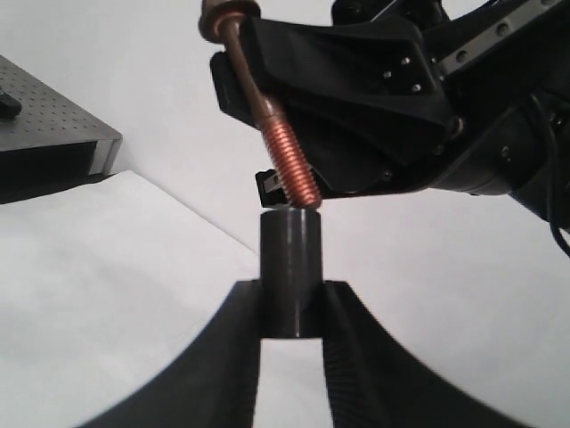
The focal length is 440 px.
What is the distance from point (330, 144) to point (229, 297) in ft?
0.221

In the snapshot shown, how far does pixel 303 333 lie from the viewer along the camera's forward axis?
10.8 cm

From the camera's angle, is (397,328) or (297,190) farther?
(397,328)

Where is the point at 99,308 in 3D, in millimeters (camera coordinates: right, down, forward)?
(-209, 127, 497)

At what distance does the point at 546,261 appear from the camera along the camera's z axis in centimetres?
60.9

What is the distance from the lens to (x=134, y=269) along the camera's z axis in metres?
0.582

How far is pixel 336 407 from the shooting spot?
9.8cm

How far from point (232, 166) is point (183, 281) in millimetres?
217

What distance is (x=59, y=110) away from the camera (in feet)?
2.454

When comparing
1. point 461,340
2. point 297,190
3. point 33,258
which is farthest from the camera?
point 461,340

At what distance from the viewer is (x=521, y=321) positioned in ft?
2.131

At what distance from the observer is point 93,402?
401 mm

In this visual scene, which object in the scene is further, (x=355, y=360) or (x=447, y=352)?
(x=447, y=352)

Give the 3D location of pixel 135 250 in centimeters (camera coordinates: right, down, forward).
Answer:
(-20.9, 7.7, 61.7)

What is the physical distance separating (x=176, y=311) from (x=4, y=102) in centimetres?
38.6

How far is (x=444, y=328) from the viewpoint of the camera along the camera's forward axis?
2.255 feet

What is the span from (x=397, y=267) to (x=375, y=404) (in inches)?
25.35

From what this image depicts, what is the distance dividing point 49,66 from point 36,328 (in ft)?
1.793

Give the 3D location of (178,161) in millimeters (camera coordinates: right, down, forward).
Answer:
(-187, -58, 768)

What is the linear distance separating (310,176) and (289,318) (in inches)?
1.56

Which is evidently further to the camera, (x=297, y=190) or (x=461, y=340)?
(x=461, y=340)

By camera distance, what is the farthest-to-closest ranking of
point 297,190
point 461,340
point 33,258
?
point 461,340, point 33,258, point 297,190

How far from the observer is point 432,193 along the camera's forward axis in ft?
2.087
